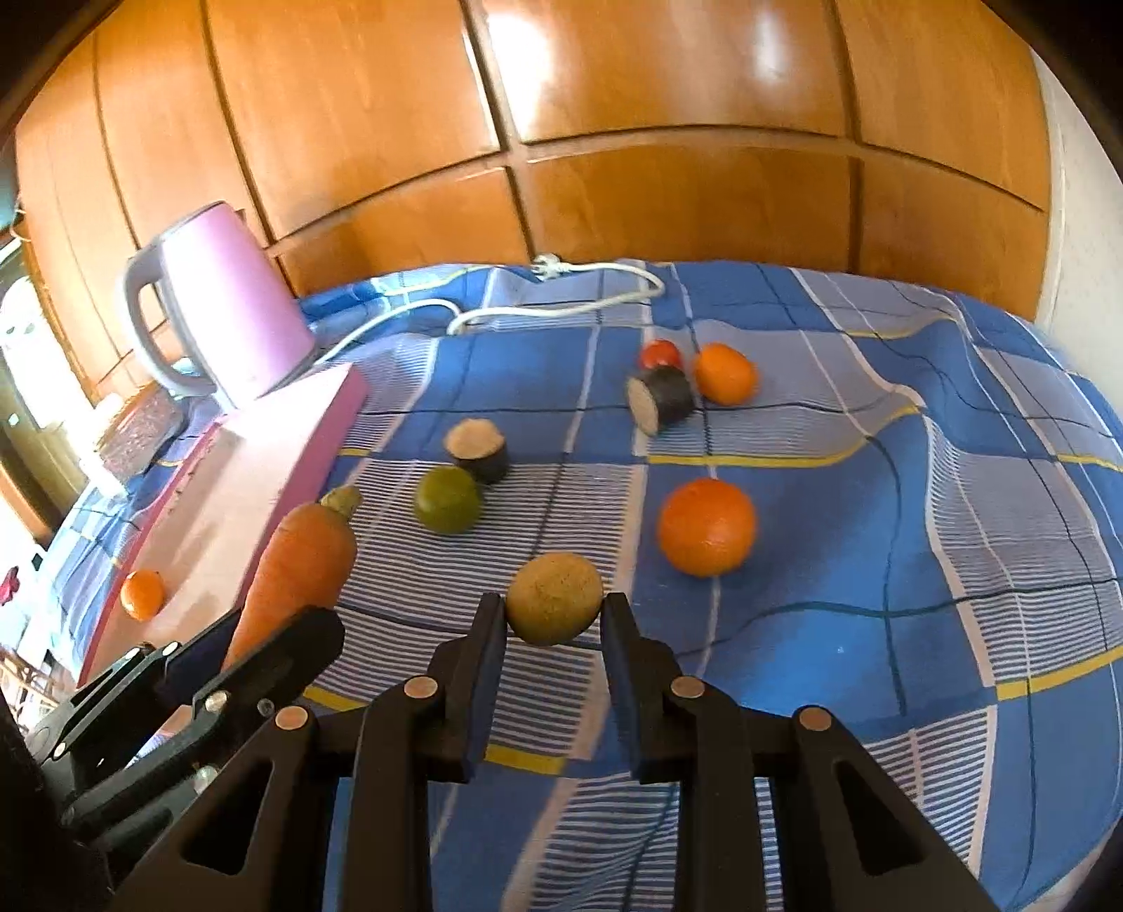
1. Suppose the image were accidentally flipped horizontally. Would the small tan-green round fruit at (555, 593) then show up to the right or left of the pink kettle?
Left.
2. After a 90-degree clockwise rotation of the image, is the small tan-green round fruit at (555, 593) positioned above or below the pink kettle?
Below.
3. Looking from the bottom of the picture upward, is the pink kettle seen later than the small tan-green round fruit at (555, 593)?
Yes.
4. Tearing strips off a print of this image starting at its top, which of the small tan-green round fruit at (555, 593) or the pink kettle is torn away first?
The pink kettle.
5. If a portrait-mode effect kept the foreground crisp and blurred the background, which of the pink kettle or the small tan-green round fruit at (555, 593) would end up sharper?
The small tan-green round fruit.
